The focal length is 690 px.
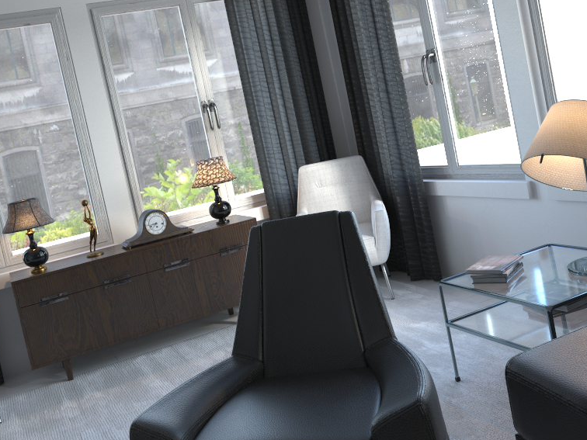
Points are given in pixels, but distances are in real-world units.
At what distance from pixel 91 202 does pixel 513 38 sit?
2.60m

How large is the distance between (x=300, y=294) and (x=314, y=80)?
104 inches

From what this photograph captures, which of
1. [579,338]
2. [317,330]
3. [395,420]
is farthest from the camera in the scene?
[317,330]

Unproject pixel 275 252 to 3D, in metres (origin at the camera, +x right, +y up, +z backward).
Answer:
(-0.06, -0.11, -2.36)

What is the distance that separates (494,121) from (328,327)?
1.87 meters

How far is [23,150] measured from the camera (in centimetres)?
404

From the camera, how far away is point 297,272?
233cm

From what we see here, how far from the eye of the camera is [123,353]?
4.08m

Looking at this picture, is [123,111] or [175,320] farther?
[123,111]

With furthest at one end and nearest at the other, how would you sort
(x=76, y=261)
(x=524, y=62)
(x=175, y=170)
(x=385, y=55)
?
(x=175, y=170) → (x=385, y=55) → (x=76, y=261) → (x=524, y=62)

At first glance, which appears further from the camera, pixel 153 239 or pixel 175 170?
pixel 175 170

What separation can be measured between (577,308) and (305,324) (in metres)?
1.05

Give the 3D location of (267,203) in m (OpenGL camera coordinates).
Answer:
(-0.17, 0.11, -4.53)

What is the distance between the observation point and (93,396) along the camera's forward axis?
3443mm

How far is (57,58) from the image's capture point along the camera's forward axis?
408 cm

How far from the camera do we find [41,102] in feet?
13.3

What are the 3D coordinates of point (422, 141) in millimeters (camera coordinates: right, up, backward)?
(796, 487, -4262)

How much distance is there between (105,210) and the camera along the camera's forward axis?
424 centimetres

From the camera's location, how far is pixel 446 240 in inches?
165

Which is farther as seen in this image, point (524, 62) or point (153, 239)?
point (153, 239)

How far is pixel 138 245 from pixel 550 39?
2426 millimetres

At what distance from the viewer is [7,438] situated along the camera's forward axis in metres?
3.14

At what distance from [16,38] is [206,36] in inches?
46.4
